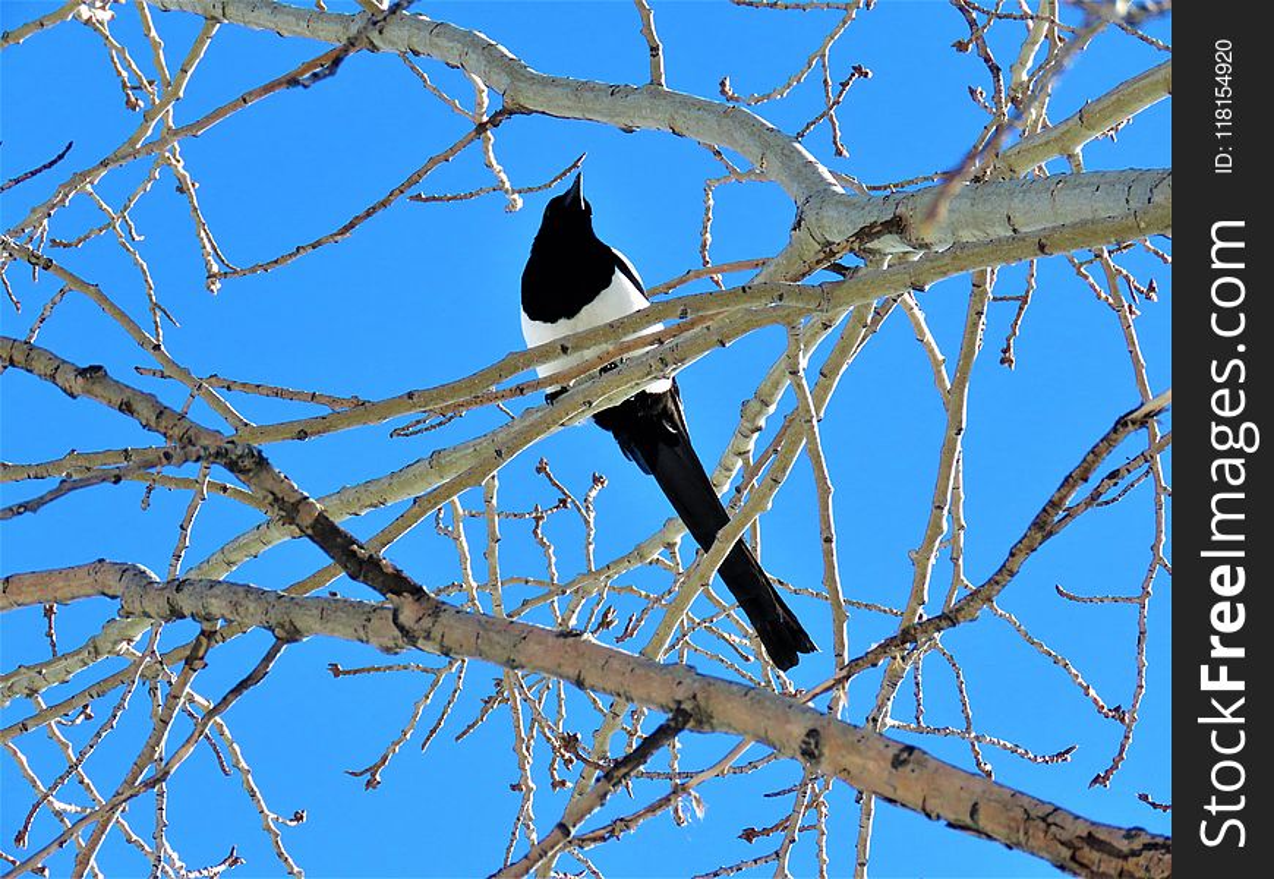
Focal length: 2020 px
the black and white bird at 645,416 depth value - 1.60 m
